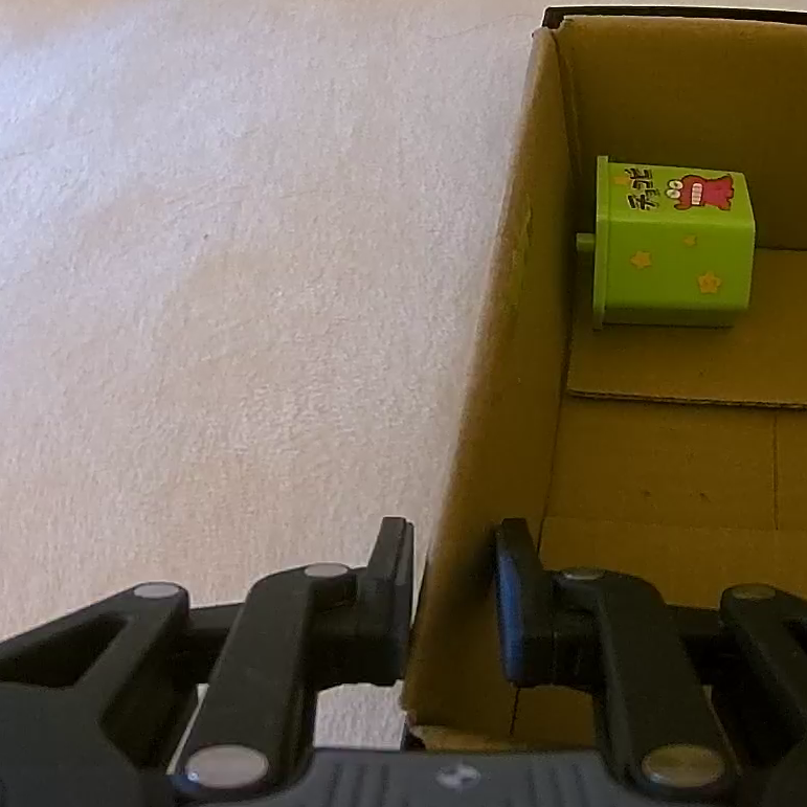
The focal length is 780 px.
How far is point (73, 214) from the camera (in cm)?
35.8
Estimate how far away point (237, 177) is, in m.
0.35
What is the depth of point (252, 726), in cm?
6.4
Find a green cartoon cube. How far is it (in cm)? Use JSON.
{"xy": [677, 261], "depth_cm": 21.8}
